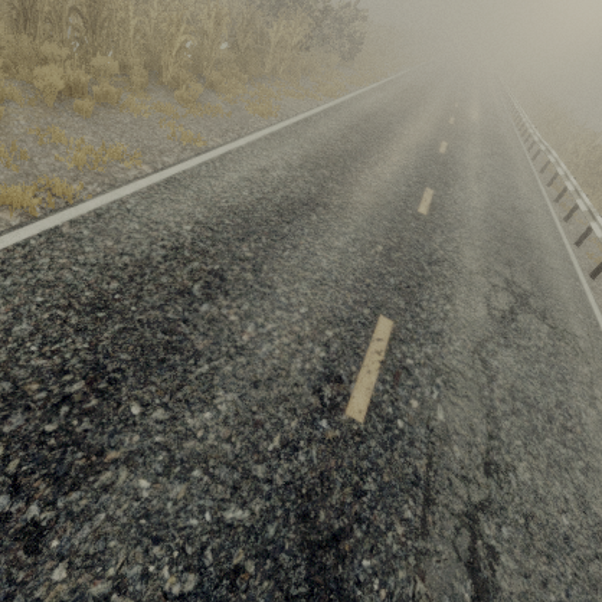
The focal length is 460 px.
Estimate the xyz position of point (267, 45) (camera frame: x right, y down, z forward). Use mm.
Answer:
(-1172, -8703, 15607)

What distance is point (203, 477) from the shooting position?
3.08 m

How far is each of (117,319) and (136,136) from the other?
4743 millimetres

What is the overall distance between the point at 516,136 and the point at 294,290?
76.3ft

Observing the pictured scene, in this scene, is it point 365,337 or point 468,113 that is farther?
point 468,113

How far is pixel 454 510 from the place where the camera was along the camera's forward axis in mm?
3681

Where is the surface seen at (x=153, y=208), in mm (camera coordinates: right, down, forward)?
(-1833, -1152, 5633)

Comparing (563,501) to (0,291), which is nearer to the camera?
(0,291)

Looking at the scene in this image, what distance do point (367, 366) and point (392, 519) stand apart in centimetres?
156

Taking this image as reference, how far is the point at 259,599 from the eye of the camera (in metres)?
2.63

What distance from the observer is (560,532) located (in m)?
3.98

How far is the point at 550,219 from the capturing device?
1275 centimetres

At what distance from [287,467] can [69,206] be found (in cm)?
383

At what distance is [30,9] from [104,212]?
6184 mm

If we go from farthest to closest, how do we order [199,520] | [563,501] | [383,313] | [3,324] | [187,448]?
[383,313] > [563,501] > [3,324] > [187,448] > [199,520]

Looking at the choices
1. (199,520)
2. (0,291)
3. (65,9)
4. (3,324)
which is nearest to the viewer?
(199,520)

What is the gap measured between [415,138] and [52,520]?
1379cm

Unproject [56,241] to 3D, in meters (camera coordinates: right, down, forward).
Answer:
(-2.44, -0.60, 4.51)

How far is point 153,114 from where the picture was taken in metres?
8.53

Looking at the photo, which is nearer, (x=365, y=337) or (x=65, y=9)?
(x=365, y=337)

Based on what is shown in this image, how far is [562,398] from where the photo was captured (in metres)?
5.69
